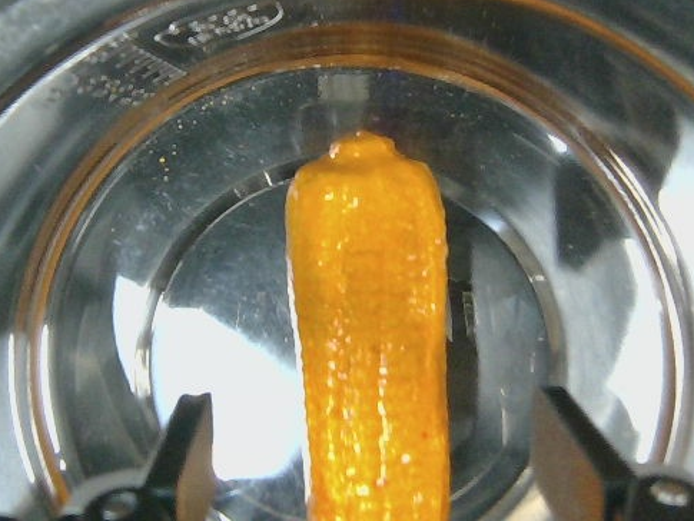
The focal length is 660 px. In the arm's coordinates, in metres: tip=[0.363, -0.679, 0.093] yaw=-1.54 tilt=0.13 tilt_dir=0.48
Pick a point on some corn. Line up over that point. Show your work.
Corn: at (368, 322)
Going straight down, the gripper lands at: (369, 390)
Error right in the picture ≈ 0.001 m
Error up in the picture ≈ 0.019 m
Picture right, in the arm's axes = (cos(yaw), sin(yaw)) = (cos(-1.54), sin(-1.54)) = (0.031, -1.000)
Picture up, in the arm's axes = (-sin(yaw), cos(yaw)) = (1.000, 0.031)
Move = error right * picture right + error up * picture up = 0.001 * (0.031, -1.000) + 0.019 * (1.000, 0.031) = (0.019, 0.000) m
New position = tip + move = (0.363, -0.679) + (0.019, 0.000) = (0.382, -0.679) m
Length of the move = sqrt(0.019^2 + 0.000^2) = 0.019 m
Lined up before the move (within 0.02 m)? 0.019 < 0.02, so yes
